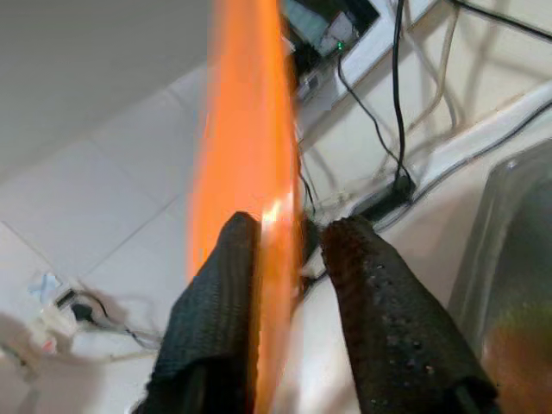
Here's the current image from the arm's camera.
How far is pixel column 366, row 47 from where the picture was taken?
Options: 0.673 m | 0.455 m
0.455 m
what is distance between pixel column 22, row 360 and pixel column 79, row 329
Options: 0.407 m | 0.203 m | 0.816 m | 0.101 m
0.101 m
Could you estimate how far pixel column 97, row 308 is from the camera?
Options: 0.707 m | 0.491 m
0.707 m
